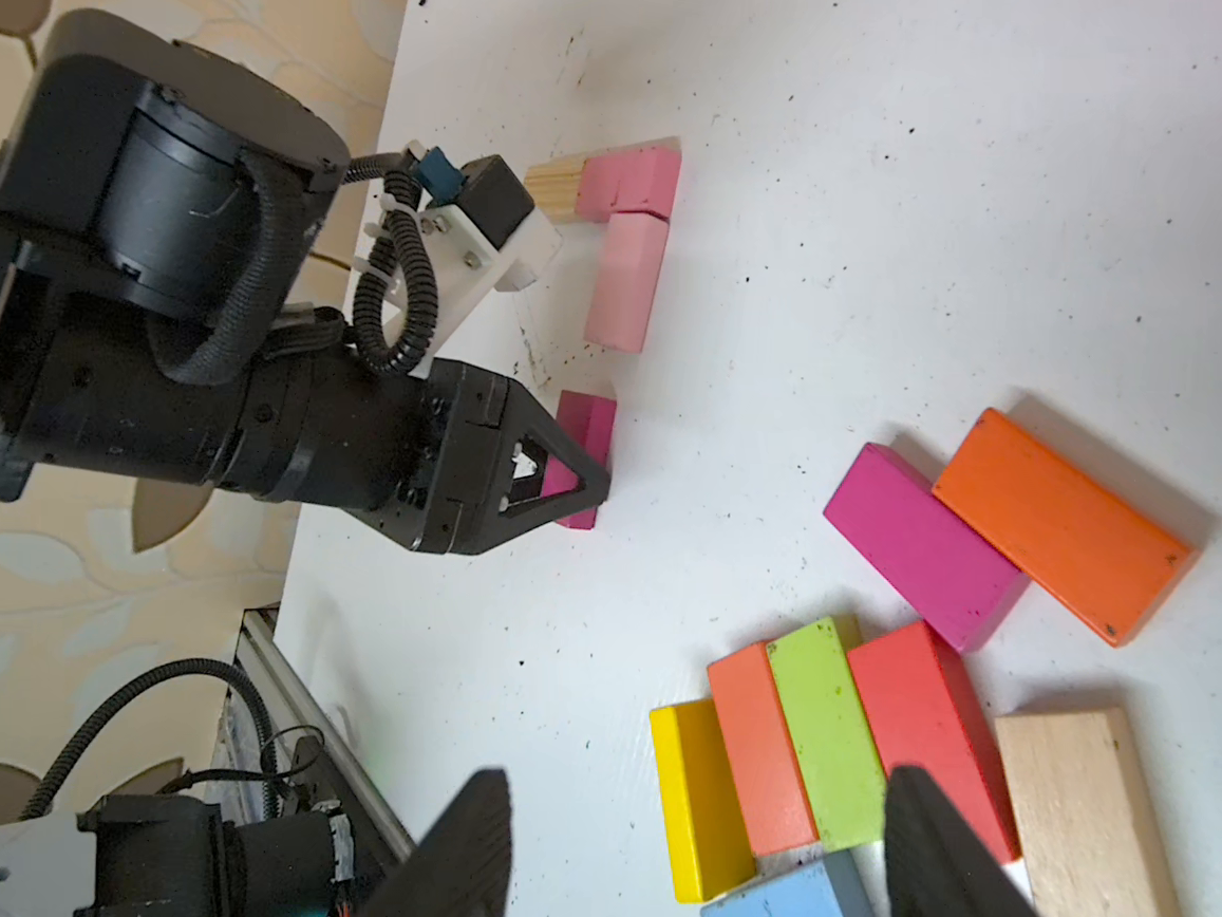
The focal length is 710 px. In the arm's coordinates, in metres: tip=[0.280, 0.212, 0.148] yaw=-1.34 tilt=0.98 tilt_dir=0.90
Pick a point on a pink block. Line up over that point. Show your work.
Pink block: pixel (640, 179)
Where the gripper would land: (1028, 716)
Offset right in the picture: about -0.150 m
Offset up in the picture: about 0.206 m
Picture right, in the arm's axes = (cos(yaw), sin(yaw)) = (cos(-1.34), sin(-1.34)) = (0.229, -0.973)
Picture up, in the arm's axes = (-sin(yaw), cos(yaw)) = (0.973, 0.229)
Move = offset right * picture right + offset up * picture up = -0.150 * (0.229, -0.973) + 0.206 * (0.973, 0.229) = (0.166, 0.193) m
Goal = tip + move = (0.280, 0.212) + (0.166, 0.193) = (0.446, 0.405) m
Distance to move = sqrt(0.166^2 + 0.193^2) = 0.255 m
Lined up before moving (within 0.02 m)? 0.255 >= 0.02, so no
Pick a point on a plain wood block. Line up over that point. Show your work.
Plain wood block: pixel (552, 183)
Where the gripper would land: (1028, 716)
Offset right in the picture: about -0.220 m
Offset up in the picture: about 0.231 m
Picture right, in the arm's axes = (cos(yaw), sin(yaw)) = (cos(-1.34), sin(-1.34)) = (0.229, -0.973)
Picture up, in the arm's axes = (-sin(yaw), cos(yaw)) = (0.973, 0.229)
Move = offset right * picture right + offset up * picture up = -0.220 * (0.229, -0.973) + 0.231 * (0.973, 0.229) = (0.174, 0.267) m
Goal = tip + move = (0.280, 0.212) + (0.174, 0.267) = (0.454, 0.479) m
Distance to move = sqrt(0.174^2 + 0.267^2) = 0.319 m
Lined up before moving (within 0.02 m)? 0.319 >= 0.02, so no
